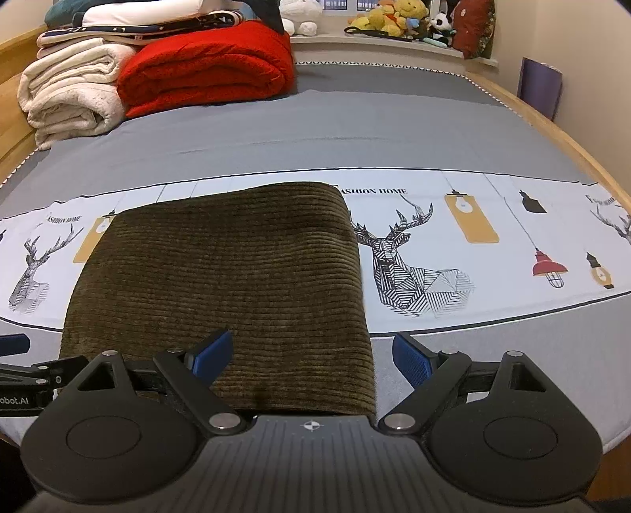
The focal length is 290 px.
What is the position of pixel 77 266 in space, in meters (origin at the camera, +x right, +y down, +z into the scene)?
(-0.383, 0.012, 0.366)

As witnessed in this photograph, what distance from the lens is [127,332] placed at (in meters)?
0.234

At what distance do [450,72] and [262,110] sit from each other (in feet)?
3.447

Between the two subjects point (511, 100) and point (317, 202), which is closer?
point (317, 202)

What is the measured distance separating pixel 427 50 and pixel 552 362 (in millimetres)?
1431

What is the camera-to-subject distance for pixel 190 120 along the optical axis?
734 mm

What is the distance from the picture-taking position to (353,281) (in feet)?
0.912

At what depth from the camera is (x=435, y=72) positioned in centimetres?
113.8

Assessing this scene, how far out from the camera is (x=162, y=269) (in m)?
0.280

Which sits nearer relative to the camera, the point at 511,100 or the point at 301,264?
the point at 301,264

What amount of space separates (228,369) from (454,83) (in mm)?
1360

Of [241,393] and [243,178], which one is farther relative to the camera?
[243,178]

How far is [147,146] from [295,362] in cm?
69.4

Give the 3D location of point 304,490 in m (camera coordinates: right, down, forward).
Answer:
(-0.002, 0.036, 0.036)

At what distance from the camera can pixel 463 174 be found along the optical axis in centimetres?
50.7

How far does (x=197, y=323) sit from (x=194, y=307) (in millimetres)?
18

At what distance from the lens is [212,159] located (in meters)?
0.558

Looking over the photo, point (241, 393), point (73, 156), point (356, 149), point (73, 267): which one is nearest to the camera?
point (241, 393)

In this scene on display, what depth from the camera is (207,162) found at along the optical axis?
0.552m

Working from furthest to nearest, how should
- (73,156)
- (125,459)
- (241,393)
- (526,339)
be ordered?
(73,156), (526,339), (241,393), (125,459)

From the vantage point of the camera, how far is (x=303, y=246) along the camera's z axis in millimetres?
303

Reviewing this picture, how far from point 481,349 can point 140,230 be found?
407 millimetres

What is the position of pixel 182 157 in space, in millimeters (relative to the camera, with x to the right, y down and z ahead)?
(-291, -220, 580)
